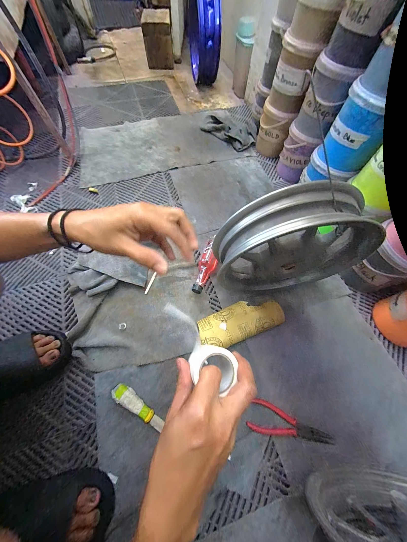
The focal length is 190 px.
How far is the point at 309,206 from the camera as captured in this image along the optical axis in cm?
30.8

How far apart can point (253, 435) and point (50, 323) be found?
1.930ft

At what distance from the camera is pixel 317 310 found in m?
0.550

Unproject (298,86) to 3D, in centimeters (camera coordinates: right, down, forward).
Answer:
(32.0, -62.1, 62.5)

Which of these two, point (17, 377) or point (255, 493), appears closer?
point (255, 493)

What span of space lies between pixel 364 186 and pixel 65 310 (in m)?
0.884

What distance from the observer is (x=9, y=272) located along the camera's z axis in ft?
1.894

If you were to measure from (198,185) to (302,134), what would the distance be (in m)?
0.399

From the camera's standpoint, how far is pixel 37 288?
1.815ft

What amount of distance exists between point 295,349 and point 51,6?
198.5 cm

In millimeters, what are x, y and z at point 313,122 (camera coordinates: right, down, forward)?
(359, -486, 608)

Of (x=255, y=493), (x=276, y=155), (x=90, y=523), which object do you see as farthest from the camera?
(x=276, y=155)

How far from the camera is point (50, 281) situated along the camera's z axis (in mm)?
561

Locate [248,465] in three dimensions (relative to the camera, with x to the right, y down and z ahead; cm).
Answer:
(9.5, 41.4, 39.5)

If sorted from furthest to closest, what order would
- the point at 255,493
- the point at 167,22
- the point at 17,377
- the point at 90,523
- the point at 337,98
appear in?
the point at 167,22
the point at 337,98
the point at 17,377
the point at 255,493
the point at 90,523

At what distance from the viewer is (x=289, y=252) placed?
1.199 feet

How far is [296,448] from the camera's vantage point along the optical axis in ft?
1.330

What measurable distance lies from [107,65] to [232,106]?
88.8cm

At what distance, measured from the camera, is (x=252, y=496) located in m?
0.382

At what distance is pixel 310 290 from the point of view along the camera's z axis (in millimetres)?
569

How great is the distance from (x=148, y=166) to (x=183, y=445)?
2.870 feet

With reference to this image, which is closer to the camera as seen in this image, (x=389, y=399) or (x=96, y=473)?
(x=96, y=473)
